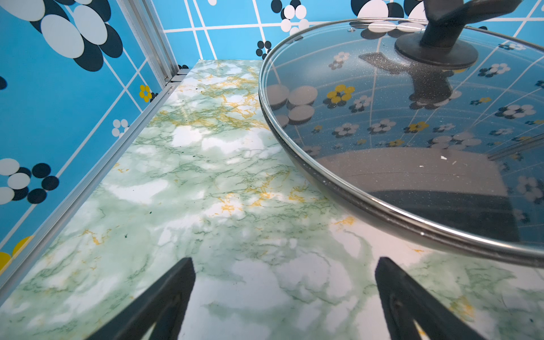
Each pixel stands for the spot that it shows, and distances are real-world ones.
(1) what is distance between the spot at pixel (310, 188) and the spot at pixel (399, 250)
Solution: around 9.3 cm
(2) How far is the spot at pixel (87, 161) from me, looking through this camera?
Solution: around 27.8 cm
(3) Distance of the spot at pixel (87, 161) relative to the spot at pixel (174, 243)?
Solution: around 22.0 cm
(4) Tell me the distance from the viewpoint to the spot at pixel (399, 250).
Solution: around 16.7 cm
